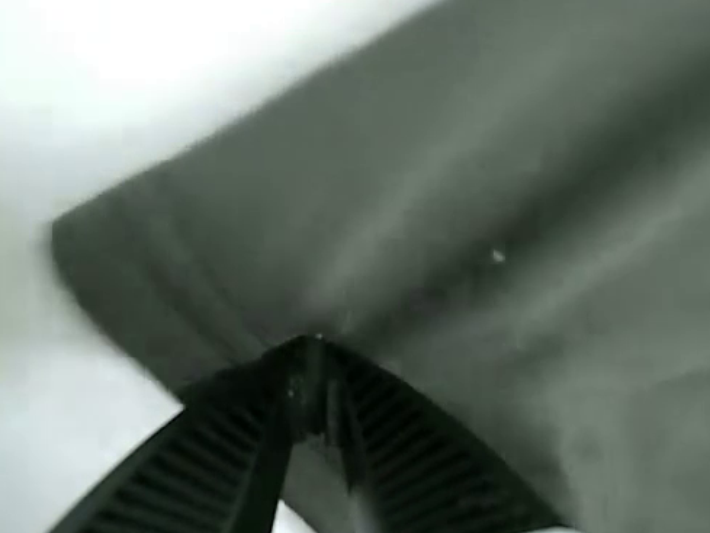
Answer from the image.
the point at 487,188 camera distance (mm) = 126
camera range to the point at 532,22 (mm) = 115
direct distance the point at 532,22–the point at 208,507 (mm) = 94
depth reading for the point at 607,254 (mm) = 130
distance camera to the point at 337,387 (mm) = 115
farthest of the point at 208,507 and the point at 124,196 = point at 124,196
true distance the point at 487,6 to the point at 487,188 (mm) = 33
